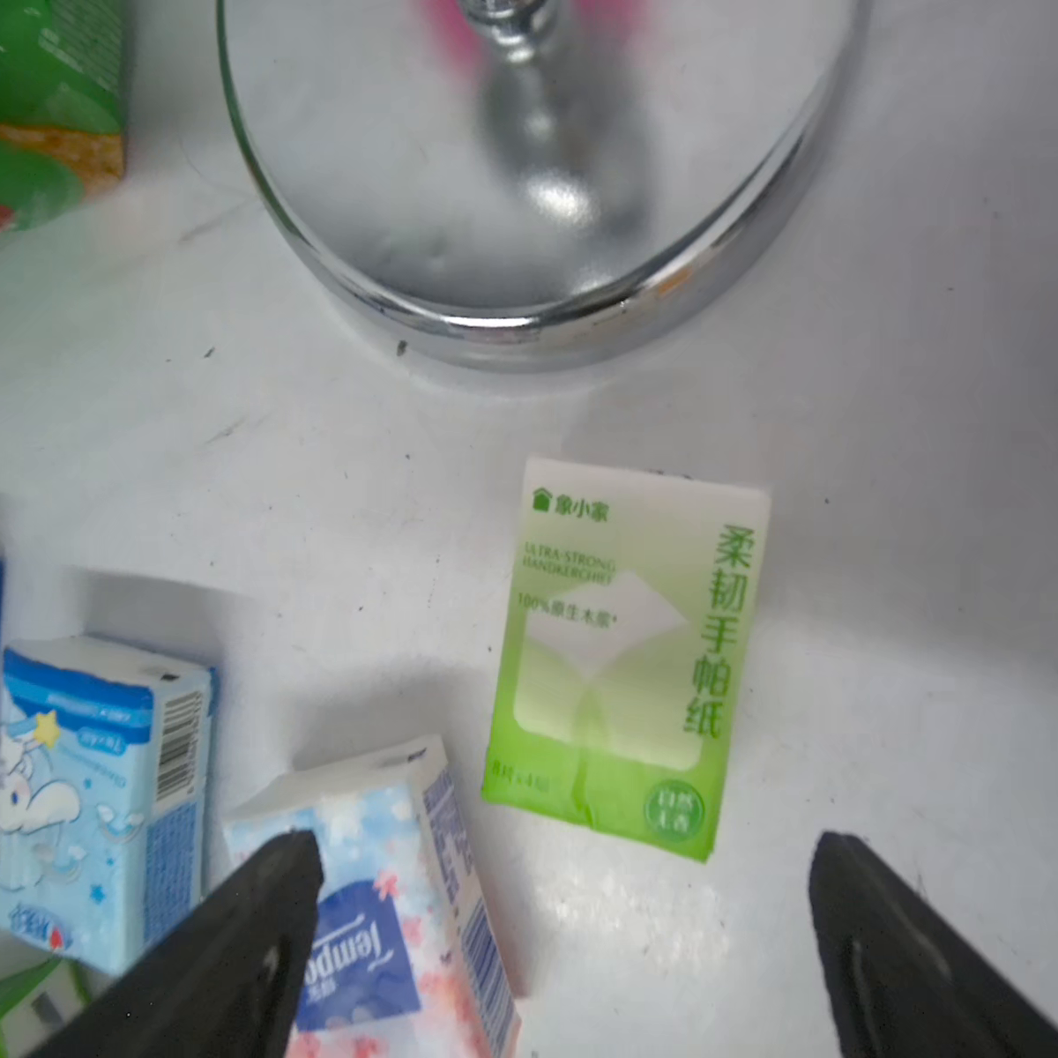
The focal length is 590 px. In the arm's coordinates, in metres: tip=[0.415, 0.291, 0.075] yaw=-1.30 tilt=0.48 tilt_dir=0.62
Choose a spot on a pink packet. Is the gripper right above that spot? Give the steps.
Pink packet: pixel (382, 917)
Going straight down, the gripper lands at: (595, 783)
Offset right in the image ≈ -0.051 m
Offset up in the image ≈ -0.035 m
Image right, in the arm's axes = (cos(yaw), sin(yaw)) = (cos(-1.30), sin(-1.30)) = (0.267, -0.964)
Image up, in the arm's axes = (-sin(yaw), cos(yaw)) = (0.964, 0.267)
Move = offset right · image right + offset up · image up = -0.051 · (0.267, -0.964) + (-0.035) · (0.964, 0.267) = (-0.047, 0.040) m
Target = tip + move = (0.415, 0.291) + (-0.047, 0.040) = (0.368, 0.331) m
Distance to move = √((-0.047)² + 0.040²) = 0.062 m
Lined up (within 0.02 m)? 0.062 ≥ 0.02, so no
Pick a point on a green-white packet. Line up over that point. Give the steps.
Green-white packet: pixel (622, 659)
Going straight down, the gripper lands at: (595, 783)
Offset right in the image ≈ 0.005 m
Offset up in the image ≈ 0.026 m
Image right, in the arm's axes = (cos(yaw), sin(yaw)) = (cos(-1.30), sin(-1.30)) = (0.267, -0.964)
Image up, in the arm's axes = (-sin(yaw), cos(yaw)) = (0.964, 0.267)
Move = offset right · image right + offset up · image up = 0.005 · (0.267, -0.964) + 0.026 · (0.964, 0.267) = (0.026, 0.002) m
Target = tip + move = (0.415, 0.291) + (0.026, 0.002) = (0.441, 0.293) m
Distance to move = √(0.026² + 0.002²) = 0.026 m
Lined up to begin with (within 0.02 m)? 0.026 ≥ 0.02, so no
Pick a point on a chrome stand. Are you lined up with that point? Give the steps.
Chrome stand: pixel (531, 275)
Going straight down, the gripper lands at: (595, 783)
Offset right in the image ≈ -0.016 m
Offset up in the image ≈ 0.103 m
Image right, in the arm's axes = (cos(yaw), sin(yaw)) = (cos(-1.30), sin(-1.30)) = (0.267, -0.964)
Image up, in the arm's axes = (-sin(yaw), cos(yaw)) = (0.964, 0.267)
Move = offset right · image right + offset up · image up = -0.016 · (0.267, -0.964) + 0.103 · (0.964, 0.267) = (0.095, 0.043) m
Target = tip + move = (0.415, 0.291) + (0.095, 0.043) = (0.510, 0.334) m
Distance to move = √(0.095² + 0.043²) = 0.104 m
Lined up (within 0.02 m)? 0.104 ≥ 0.02, so no
